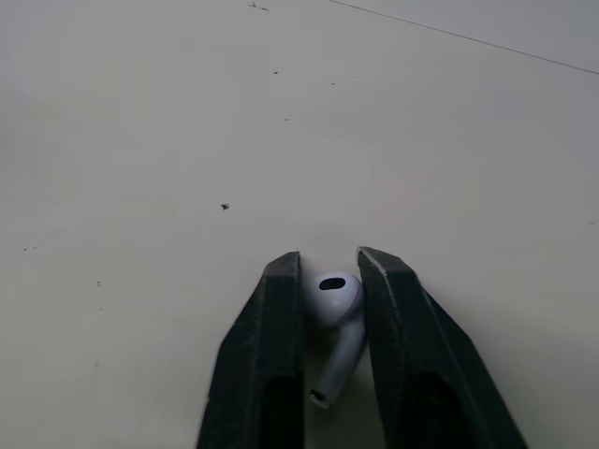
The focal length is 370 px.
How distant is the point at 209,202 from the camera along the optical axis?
0.116 metres

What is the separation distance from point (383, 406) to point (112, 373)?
6.4 centimetres

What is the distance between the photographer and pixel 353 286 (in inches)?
3.44

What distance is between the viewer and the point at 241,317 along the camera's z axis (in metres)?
0.072

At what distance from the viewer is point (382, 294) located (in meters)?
0.077

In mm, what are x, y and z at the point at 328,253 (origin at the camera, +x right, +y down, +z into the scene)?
(8, 8, 104)

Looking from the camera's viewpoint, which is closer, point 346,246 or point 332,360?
point 332,360

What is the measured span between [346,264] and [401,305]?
33mm

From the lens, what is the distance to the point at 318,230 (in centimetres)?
10.9

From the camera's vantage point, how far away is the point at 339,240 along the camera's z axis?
0.106m

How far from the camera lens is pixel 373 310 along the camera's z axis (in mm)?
82

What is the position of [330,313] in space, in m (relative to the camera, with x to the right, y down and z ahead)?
(0.007, 0.020, 0.084)

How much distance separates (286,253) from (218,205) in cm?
2.8

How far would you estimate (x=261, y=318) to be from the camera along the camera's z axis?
0.069m

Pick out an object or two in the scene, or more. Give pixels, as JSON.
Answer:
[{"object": "desk", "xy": [140, 140]}]

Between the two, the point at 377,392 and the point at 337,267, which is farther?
the point at 337,267

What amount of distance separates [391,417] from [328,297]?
0.092ft

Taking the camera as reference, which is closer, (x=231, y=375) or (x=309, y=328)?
(x=231, y=375)
